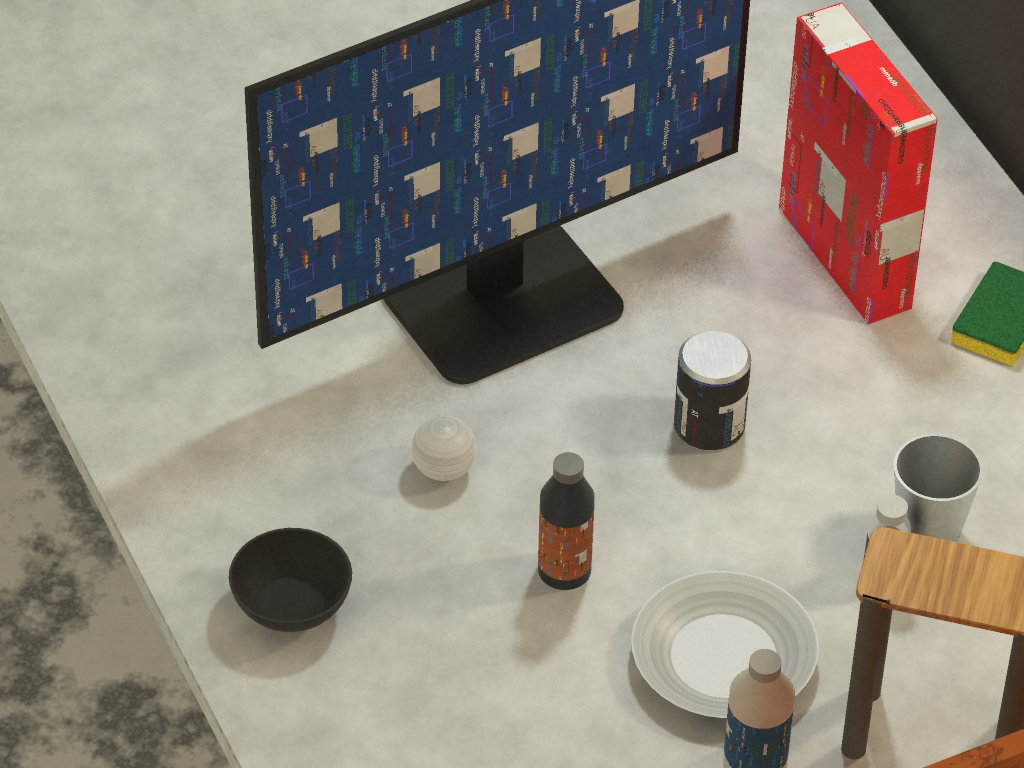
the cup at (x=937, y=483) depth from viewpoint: 3.73 m
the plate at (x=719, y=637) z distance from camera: 3.65 m
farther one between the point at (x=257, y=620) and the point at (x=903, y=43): the point at (x=903, y=43)
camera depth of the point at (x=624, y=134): 3.86 m
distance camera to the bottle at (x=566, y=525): 3.61 m
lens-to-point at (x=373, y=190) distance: 3.71 m
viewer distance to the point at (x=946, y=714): 3.59 m
